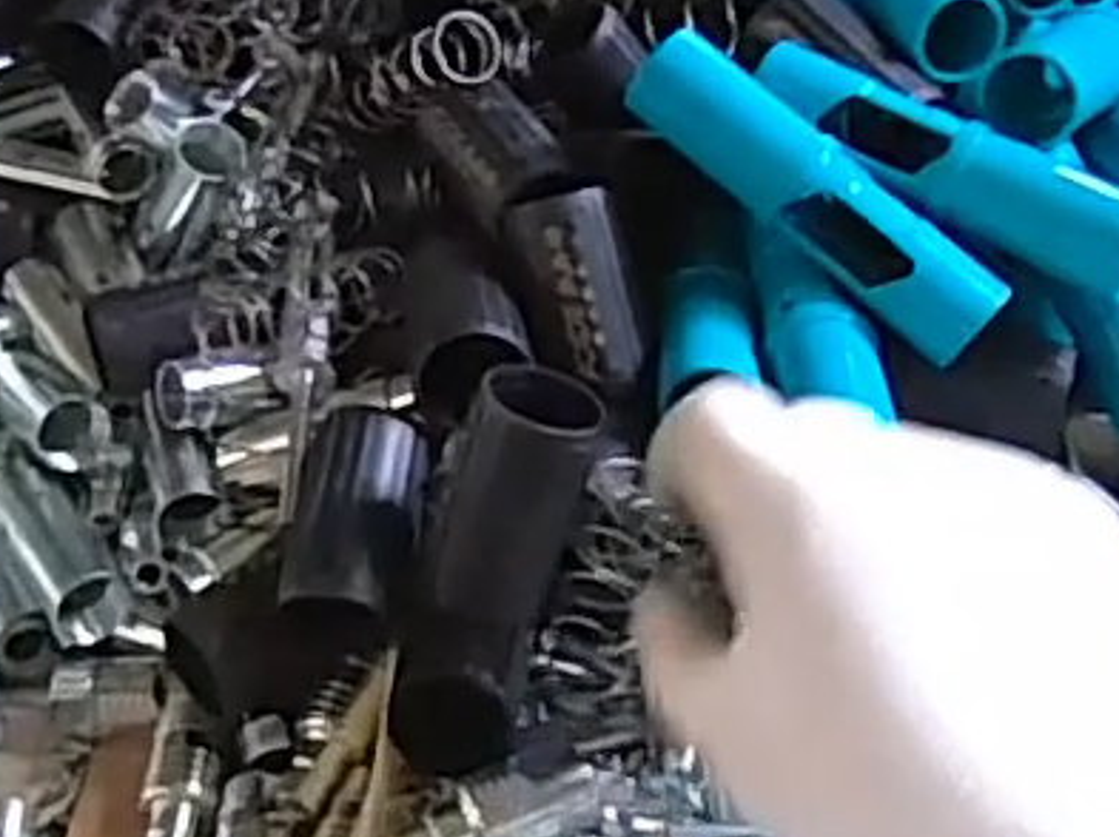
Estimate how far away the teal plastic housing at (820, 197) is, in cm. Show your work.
Edge pixels: (643, 62), (982, 333)
Real size ≈ 12.4 cm
Size in pixels = √((982 - 643)² + (333 - 62)²) = 434 px
Focal length ≈ 1610 px
Depth = focal length × real size / size in pixels = 1610 × 12.4 / 434 = 46.0 cm
